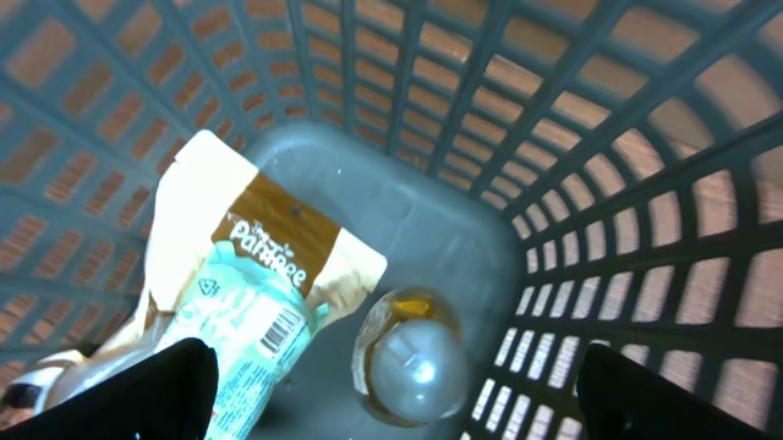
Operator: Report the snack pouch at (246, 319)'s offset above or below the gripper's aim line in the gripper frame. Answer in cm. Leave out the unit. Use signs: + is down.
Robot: 7.7
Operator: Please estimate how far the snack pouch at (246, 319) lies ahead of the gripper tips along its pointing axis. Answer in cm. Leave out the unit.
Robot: 10.6
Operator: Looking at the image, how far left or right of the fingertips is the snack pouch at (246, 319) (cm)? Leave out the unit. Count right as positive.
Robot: -8.2
